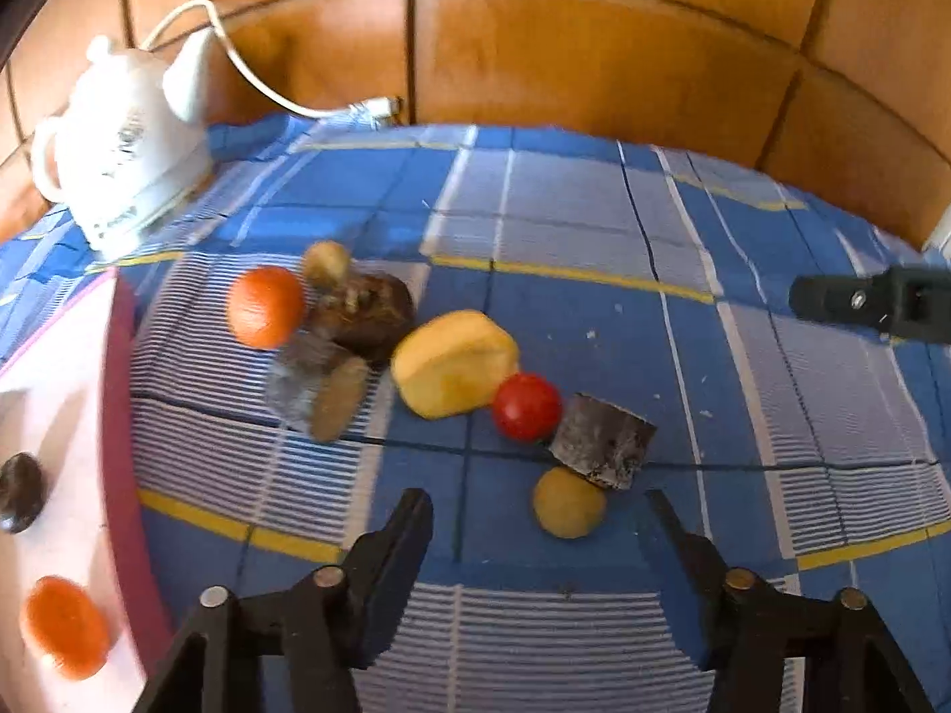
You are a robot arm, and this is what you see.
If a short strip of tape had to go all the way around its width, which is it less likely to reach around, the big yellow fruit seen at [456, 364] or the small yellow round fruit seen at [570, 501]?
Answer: The big yellow fruit
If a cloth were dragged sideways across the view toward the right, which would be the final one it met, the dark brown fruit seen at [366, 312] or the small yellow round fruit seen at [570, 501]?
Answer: The small yellow round fruit
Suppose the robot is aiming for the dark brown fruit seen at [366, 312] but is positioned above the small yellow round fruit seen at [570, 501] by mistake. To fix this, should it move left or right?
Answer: Left
